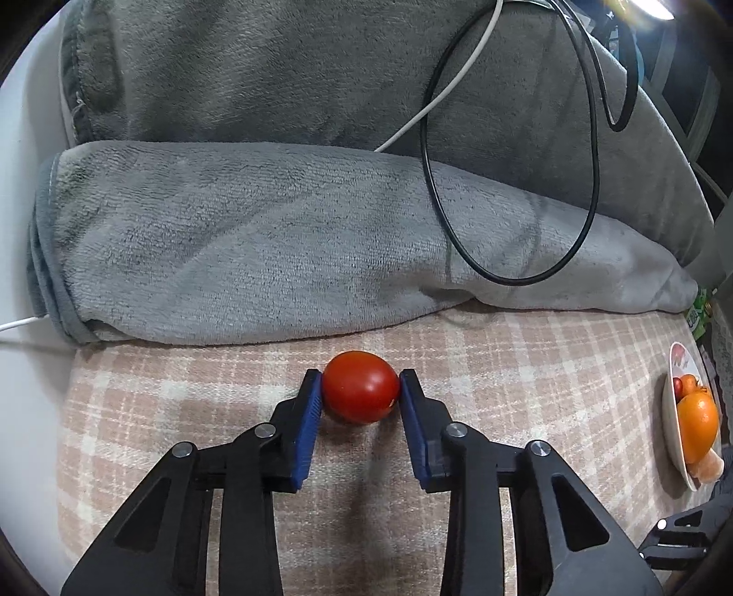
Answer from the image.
Can you see whether pixel x=180, y=284 or pixel x=556, y=156 is farther from the camera?
Pixel x=556, y=156.
Can you see whether pixel x=372, y=135 or pixel x=124, y=287 is farther from the camera?
Pixel x=372, y=135.
How much distance separates the camera from pixel x=195, y=235 in cm?
10.8 cm.
Estimate the camera's range to pixel x=178, y=103. Measure in cm.
9.1 cm.
